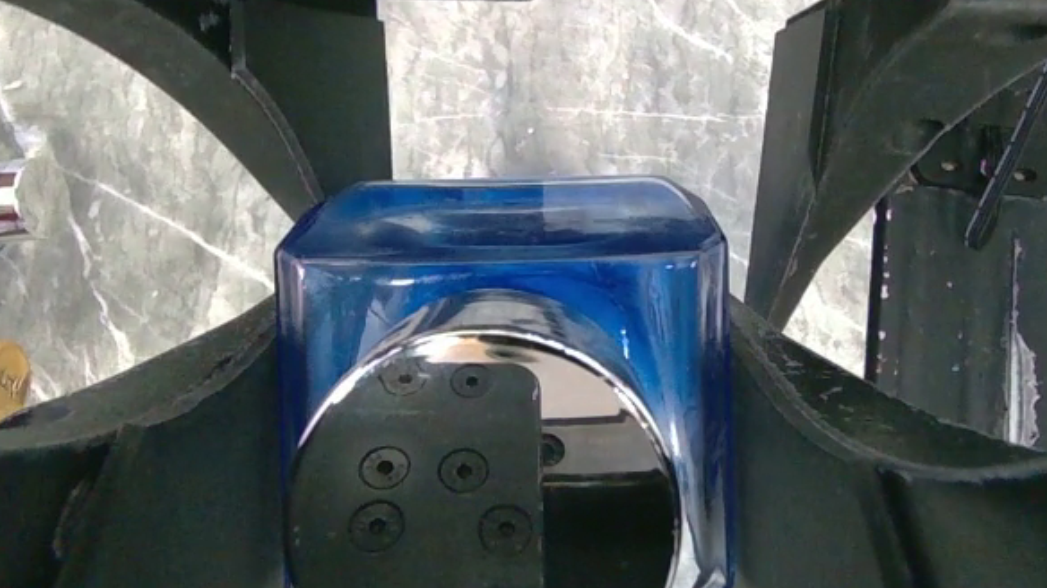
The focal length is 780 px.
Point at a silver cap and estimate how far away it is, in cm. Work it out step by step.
Pixel: (11, 187)
Edge pixels: (11, 162), (11, 241)
Size in pixels = 241 - 162 = 79 px
True size ≈ 3.2 cm
Depth = focal length · true size / size in pixels = 780 · 3.2 / 79 = 31.6 cm
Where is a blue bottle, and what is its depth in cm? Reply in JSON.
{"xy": [565, 269], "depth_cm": 10.1}
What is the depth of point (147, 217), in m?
0.387
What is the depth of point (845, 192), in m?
0.135
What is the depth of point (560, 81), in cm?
39.8
